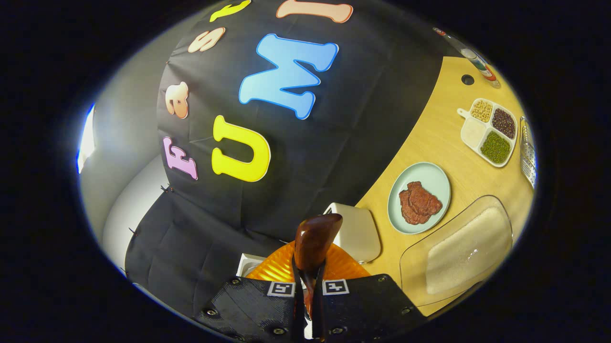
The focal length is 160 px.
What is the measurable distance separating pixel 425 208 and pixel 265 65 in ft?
2.237

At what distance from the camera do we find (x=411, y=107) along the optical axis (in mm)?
390

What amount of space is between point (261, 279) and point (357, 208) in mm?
457

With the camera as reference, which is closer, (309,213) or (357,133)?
(357,133)

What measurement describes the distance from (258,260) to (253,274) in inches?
13.75

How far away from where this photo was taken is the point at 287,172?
24.30 inches

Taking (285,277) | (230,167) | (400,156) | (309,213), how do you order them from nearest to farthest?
(285,277)
(400,156)
(230,167)
(309,213)

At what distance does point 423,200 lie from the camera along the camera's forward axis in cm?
28.7

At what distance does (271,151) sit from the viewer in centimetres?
57.6

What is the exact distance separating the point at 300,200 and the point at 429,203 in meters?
0.523

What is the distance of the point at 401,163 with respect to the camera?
1.503ft

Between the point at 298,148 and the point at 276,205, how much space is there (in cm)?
33.9

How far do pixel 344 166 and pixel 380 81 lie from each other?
1.253 feet

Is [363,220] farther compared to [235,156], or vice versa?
[235,156]

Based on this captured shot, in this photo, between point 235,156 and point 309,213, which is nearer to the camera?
point 235,156

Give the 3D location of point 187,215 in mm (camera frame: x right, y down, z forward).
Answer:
(-792, 312, 756)

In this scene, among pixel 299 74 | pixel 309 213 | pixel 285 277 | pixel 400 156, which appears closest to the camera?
pixel 285 277

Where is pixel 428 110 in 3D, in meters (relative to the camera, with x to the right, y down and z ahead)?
(0.409, -0.244, 0.348)

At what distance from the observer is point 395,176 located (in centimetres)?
47.1

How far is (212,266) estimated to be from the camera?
31.90 inches

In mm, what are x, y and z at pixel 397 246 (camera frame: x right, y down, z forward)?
(260, 234, 335)

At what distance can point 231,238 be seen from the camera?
792 mm

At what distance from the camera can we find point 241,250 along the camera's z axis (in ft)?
2.635
